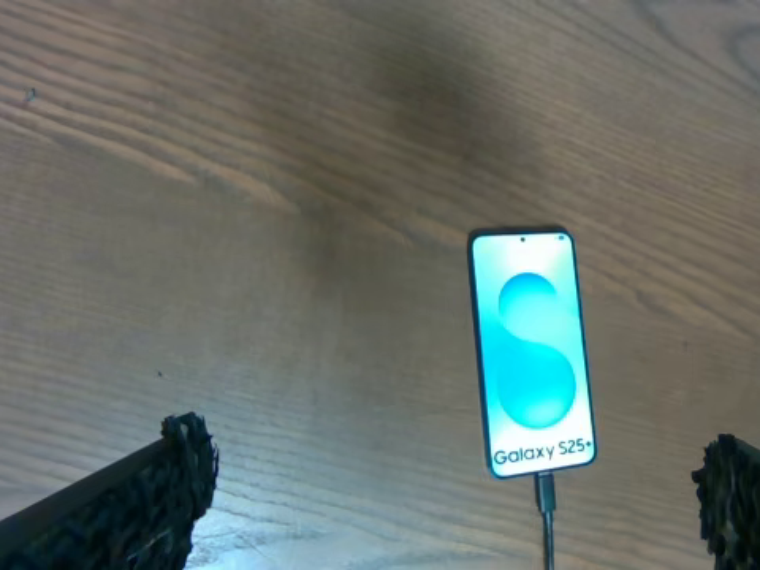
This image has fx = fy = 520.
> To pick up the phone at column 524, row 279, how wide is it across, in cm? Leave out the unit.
7
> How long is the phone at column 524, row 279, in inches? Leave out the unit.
6
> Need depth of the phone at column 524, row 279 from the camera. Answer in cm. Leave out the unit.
34
